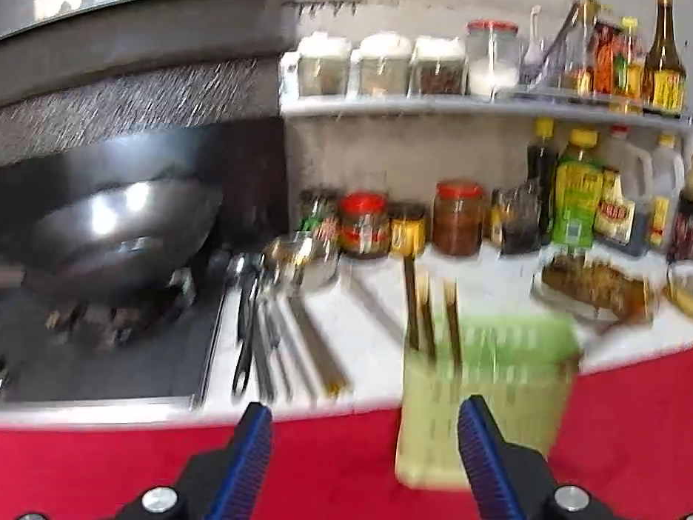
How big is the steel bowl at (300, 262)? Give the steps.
Real size: about 11.8 cm
Edge pixels: (263, 263), (337, 263)
Apparent size = 337 - 263 = 74 px
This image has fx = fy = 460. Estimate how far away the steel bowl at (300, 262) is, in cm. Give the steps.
Distance from the camera = focal length * real size / apparent size = 460 * 11.8 / 74 = 73.4 cm
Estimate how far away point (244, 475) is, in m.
0.091
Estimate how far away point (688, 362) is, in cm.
50.7
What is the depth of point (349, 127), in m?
0.760
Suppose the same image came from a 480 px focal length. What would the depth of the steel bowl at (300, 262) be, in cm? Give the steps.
Distance from the camera = focal length * real size / apparent size = 480 * 11.8 / 74 = 76.5 cm
